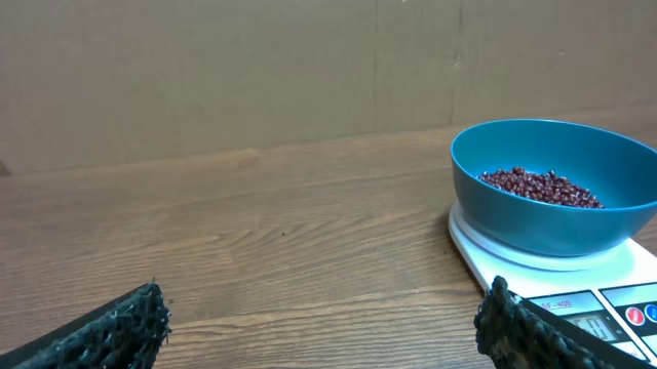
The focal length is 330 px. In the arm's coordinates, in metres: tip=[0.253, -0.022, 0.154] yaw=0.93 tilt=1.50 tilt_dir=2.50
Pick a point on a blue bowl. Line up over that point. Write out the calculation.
Blue bowl: at (606, 162)
Spot straight below the gripper: below the image
Gap right in the image ≈ 0.262 m
Gap up in the image ≈ 0.220 m
Image right, in the arm's axes = (cos(yaw), sin(yaw)) = (cos(0.93), sin(0.93)) = (0.598, 0.802)
Image up, in the arm's axes = (-sin(yaw), cos(yaw)) = (-0.802, 0.598)
Move = gap right × image right + gap up × image up = 0.262 × (0.598, 0.802) + 0.220 × (-0.802, 0.598) = (-0.020, 0.342) m
Target = tip + move = (0.253, -0.022) + (-0.020, 0.342) = (0.233, 0.320) m
Length of the move = √((-0.020)² + 0.342²) = 0.343 m
Lined up before moving (within 0.02 m)? 0.343 ≥ 0.02, so no
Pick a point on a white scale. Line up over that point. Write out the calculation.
White scale: at (593, 288)
Spot straight below the gripper: below the image
Gap right in the image ≈ 0.203 m
Gap up in the image ≈ 0.121 m
Image right, in the arm's axes = (cos(yaw), sin(yaw)) = (cos(0.93), sin(0.93)) = (0.598, 0.802)
Image up, in the arm's axes = (-sin(yaw), cos(yaw)) = (-0.802, 0.598)
Move = gap right × image right + gap up × image up = 0.203 × (0.598, 0.802) + 0.121 × (-0.802, 0.598) = (0.024, 0.235) m
Target = tip + move = (0.253, -0.022) + (0.024, 0.235) = (0.277, 0.213) m
Length of the move = √(0.024² + 0.235²) = 0.236 m
Lined up before moving (within 0.02 m)? 0.236 ≥ 0.02, so no
